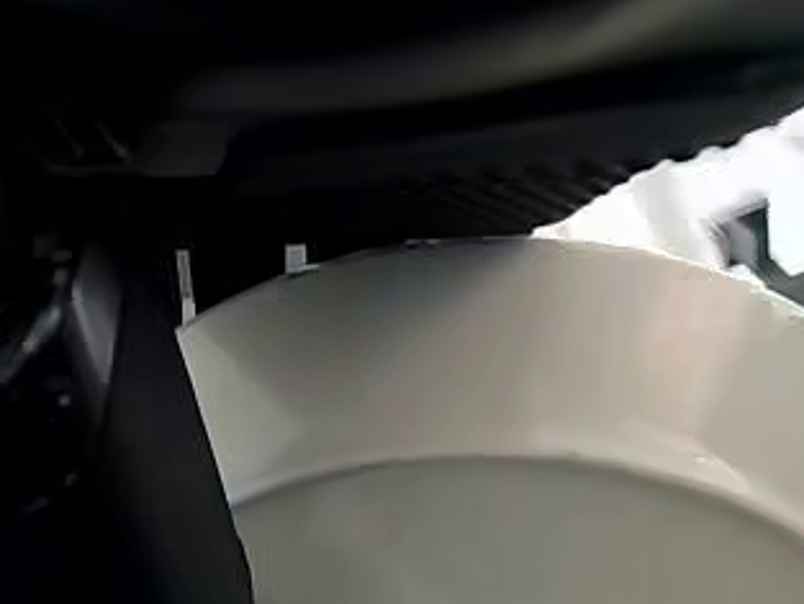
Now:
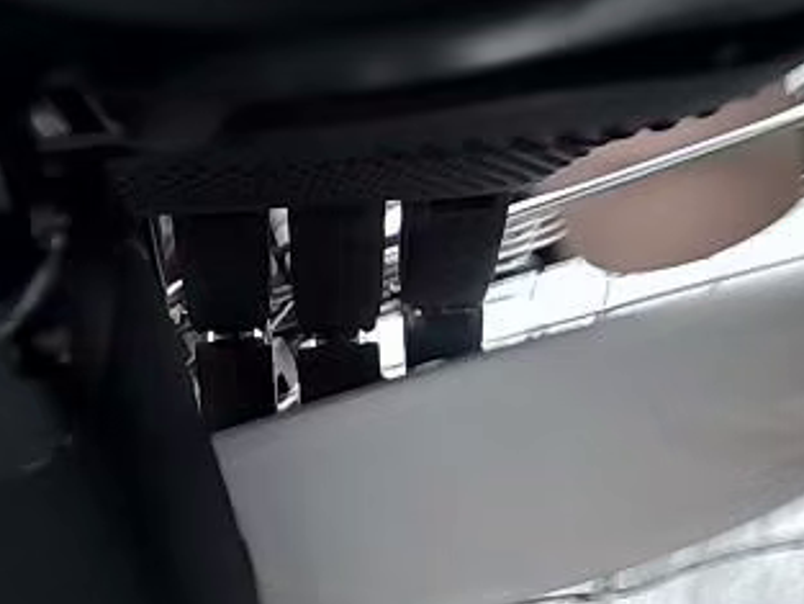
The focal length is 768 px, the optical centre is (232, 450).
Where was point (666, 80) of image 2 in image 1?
on the gripper
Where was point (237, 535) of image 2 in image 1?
on the gripper
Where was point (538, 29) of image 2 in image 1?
on the gripper
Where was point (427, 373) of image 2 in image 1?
moved
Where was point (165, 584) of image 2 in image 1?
on the gripper
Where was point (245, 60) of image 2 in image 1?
on the gripper
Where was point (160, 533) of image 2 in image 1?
on the gripper
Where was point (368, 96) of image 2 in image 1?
on the gripper
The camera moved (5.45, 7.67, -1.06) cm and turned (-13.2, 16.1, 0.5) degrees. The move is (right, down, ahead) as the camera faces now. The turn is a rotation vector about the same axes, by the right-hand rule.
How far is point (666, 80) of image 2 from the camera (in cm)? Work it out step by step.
Match in image 1: it moves with the camera, so can't triangulate
Depth by eye ≈ 4.9 cm
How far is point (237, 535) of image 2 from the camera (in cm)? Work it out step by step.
Match in image 1: it moves with the camera, so can't triangulate
Depth by eye ≈ 7.2 cm
